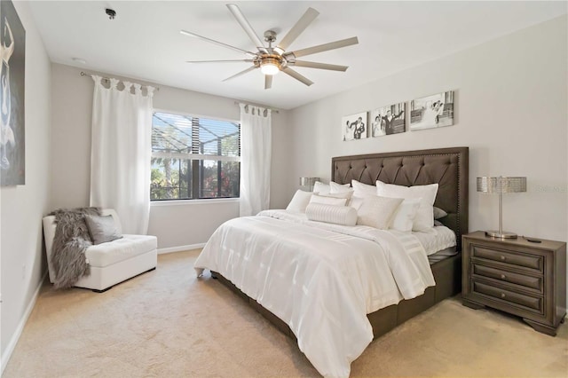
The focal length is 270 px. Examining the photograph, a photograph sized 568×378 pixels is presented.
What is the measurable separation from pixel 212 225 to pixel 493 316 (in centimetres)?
396

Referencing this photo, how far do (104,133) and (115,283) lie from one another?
203 cm

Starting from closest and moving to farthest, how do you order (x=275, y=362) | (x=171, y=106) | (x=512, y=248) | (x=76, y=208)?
1. (x=275, y=362)
2. (x=512, y=248)
3. (x=76, y=208)
4. (x=171, y=106)

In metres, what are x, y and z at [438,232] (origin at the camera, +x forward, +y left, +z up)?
(2.66, -1.55, -0.43)

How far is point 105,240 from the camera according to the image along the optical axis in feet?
10.2

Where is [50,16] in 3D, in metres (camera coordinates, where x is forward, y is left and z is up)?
(2.41, 2.13, 1.57)

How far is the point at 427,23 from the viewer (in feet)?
8.00

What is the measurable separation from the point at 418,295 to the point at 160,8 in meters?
3.16

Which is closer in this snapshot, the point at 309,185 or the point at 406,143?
the point at 406,143

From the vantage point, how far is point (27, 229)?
89.4 inches

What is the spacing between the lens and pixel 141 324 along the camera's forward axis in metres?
2.17

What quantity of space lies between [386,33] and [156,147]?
3511 mm

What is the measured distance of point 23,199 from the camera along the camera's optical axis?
2.13m

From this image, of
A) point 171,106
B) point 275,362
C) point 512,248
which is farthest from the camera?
point 171,106

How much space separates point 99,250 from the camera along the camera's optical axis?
9.12ft

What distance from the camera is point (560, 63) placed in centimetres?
233

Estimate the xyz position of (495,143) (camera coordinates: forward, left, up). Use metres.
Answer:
(2.72, -2.17, 0.47)

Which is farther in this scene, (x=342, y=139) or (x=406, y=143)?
(x=342, y=139)

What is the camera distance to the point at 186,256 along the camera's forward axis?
4078mm

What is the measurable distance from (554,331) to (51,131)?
549 centimetres

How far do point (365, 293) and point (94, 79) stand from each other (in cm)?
418

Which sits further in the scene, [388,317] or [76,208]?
[76,208]

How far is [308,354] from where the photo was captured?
1.55 metres
